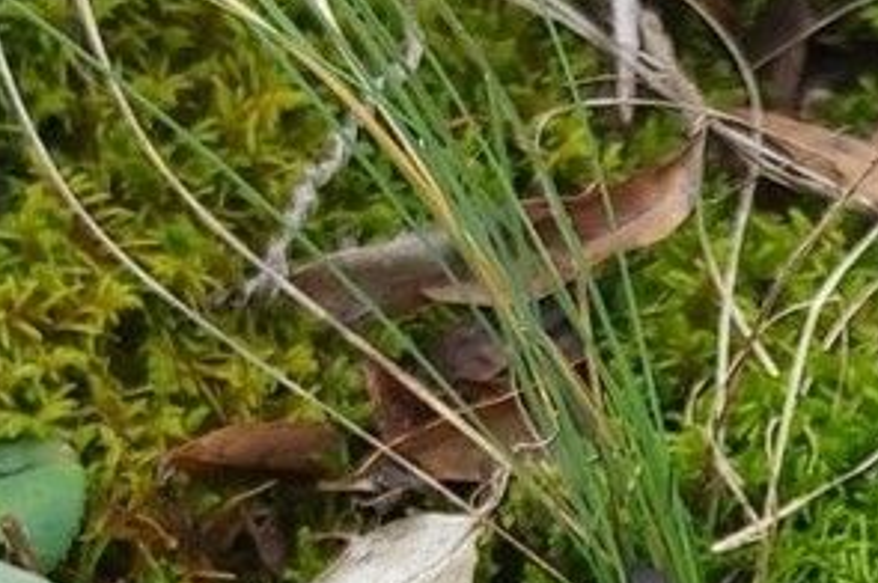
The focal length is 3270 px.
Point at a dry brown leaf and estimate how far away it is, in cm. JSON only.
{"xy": [552, 233], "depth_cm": 45.0}
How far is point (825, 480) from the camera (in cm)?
42.5
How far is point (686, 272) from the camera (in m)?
0.448
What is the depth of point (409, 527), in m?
0.415
